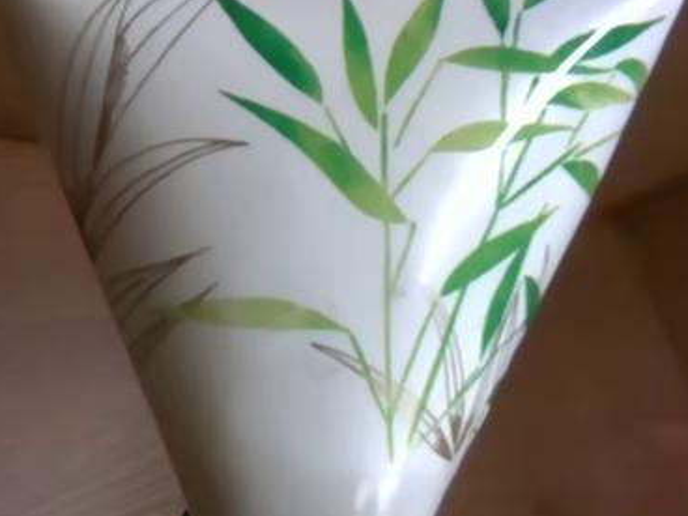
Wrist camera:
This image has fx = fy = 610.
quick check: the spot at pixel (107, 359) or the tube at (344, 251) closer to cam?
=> The tube at (344, 251).
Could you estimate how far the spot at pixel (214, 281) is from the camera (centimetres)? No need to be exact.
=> ~6 cm.
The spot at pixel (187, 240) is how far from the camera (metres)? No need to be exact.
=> ~0.07 m.
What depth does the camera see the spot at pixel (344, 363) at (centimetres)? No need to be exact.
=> ~7 cm.
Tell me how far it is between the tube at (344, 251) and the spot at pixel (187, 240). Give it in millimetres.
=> ~17 mm.
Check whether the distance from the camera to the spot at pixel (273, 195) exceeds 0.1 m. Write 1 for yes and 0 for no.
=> 0
